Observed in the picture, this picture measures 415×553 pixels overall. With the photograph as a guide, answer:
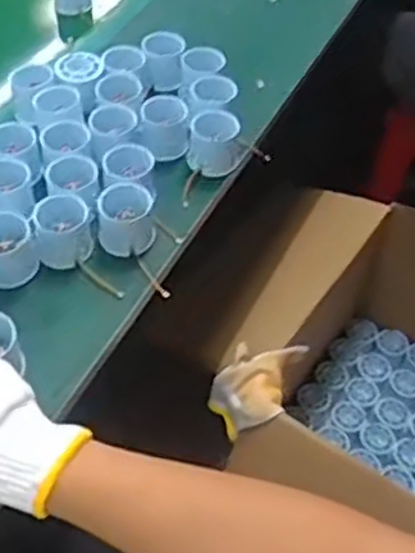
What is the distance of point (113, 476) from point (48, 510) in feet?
0.161

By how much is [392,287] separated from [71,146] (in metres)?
0.772

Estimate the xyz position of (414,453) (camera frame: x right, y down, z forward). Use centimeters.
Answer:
(34.1, 29.1, 131.1)

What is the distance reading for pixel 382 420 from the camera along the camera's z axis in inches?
52.94

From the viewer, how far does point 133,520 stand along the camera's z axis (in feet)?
1.692

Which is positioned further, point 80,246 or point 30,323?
point 80,246

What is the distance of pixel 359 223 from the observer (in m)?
1.231

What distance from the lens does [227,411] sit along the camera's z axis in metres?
1.022

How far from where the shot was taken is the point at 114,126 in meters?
0.817

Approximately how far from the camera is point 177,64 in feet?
2.985

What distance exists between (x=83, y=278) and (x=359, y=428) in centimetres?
75.3

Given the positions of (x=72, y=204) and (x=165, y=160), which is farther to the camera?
(x=165, y=160)

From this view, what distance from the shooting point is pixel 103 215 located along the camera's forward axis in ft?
2.397

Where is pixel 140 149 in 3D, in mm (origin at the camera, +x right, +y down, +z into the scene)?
(-70, -133, 778)

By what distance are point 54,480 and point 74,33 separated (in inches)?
29.94

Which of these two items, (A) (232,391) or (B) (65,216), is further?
(A) (232,391)

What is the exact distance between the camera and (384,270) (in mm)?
1366

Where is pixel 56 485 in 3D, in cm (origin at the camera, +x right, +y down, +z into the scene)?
(-10.1, 13.9, 51.7)

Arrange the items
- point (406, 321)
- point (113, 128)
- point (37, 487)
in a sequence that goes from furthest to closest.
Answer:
point (406, 321)
point (113, 128)
point (37, 487)

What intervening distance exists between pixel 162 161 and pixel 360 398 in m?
0.722

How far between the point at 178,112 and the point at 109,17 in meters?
0.321

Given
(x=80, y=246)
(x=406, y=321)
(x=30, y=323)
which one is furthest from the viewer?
(x=406, y=321)

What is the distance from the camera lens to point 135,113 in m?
0.824
